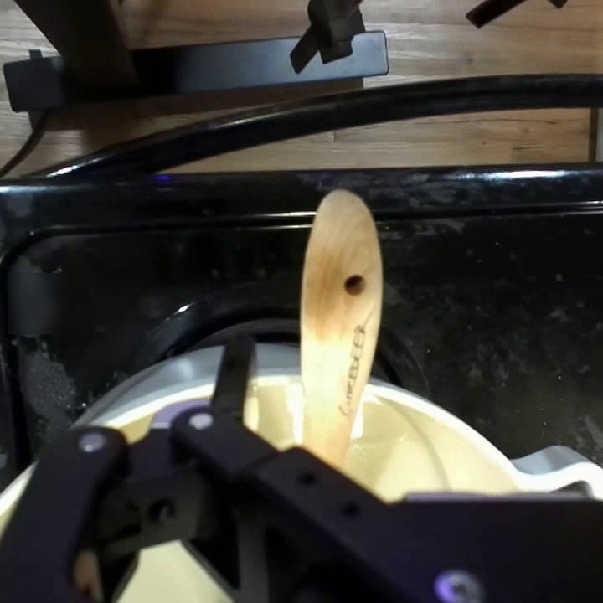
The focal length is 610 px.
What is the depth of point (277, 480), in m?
0.090
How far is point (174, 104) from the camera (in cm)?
113.6
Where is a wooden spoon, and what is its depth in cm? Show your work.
Pixel: (343, 258)
Endpoints: (300, 327), (378, 330)
Apparent size = √((378 - 300)² + (330 - 327)²) = 78 px
Real size ≈ 2.2 cm
Depth = focal length · real size / apparent size = 610 · 2.2 / 78 = 17.2 cm
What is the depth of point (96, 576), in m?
0.085
